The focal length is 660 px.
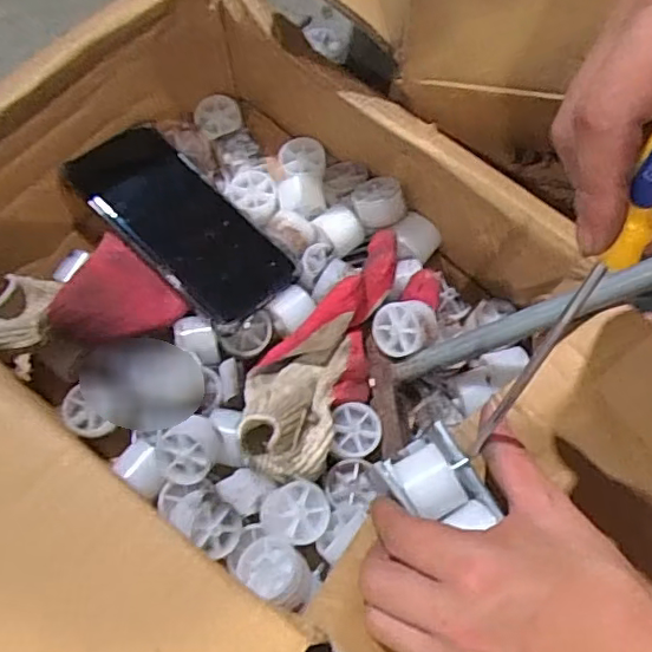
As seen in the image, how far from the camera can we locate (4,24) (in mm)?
607

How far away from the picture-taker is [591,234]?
216 millimetres

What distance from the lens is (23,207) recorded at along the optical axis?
1.508ft

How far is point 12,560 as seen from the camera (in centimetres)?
29.4

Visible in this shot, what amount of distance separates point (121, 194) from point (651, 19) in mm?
357

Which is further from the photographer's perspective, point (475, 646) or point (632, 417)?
point (632, 417)

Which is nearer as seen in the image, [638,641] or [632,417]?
[638,641]

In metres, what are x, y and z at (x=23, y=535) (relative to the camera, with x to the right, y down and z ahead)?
(-0.135, 0.094, 0.295)

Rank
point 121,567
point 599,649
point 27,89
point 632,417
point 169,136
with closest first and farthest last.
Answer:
point 599,649 → point 121,567 → point 632,417 → point 27,89 → point 169,136

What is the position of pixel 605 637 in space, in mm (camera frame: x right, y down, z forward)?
(110, 122, 259)

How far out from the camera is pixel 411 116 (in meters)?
0.410

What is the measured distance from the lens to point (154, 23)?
1.419 ft

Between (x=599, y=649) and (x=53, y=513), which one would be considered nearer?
(x=599, y=649)

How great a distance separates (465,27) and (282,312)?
204 millimetres

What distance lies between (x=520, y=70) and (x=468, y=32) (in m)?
0.037

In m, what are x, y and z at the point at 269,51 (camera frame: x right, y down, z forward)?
(-0.039, -0.190, 0.456)

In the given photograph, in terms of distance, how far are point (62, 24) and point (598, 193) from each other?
1.841ft

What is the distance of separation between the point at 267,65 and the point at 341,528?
320 mm

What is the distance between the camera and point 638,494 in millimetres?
356

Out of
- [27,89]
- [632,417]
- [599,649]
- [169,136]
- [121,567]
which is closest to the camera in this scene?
[599,649]

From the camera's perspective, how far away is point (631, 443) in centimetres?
35.5

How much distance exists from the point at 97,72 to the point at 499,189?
26.8 cm

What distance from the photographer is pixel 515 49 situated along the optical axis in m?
0.369
